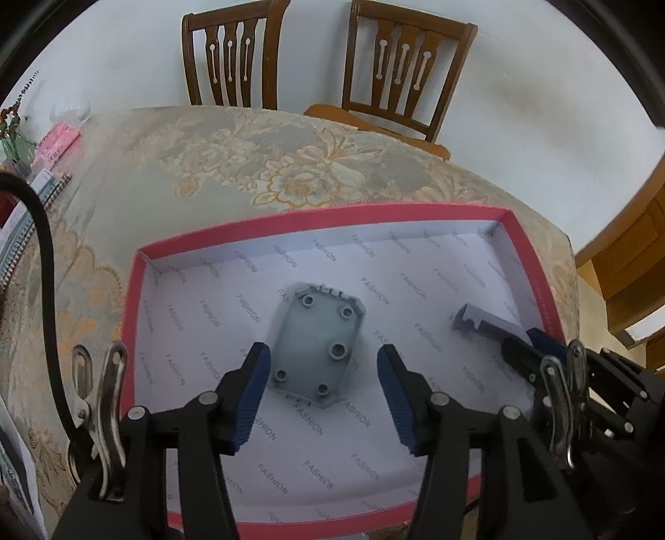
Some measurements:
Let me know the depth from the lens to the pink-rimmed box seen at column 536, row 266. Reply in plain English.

The z-distance from the camera to the pink-rimmed box seen at column 536, row 266 is 0.138 m.

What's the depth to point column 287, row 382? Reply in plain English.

Point column 287, row 382 has a depth from the camera of 0.131 m.

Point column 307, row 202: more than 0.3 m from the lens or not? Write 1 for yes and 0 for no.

0

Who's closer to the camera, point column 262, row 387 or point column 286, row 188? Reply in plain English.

In this photo, of point column 262, row 387 and point column 286, row 188, the one closer to the camera is point column 262, row 387.

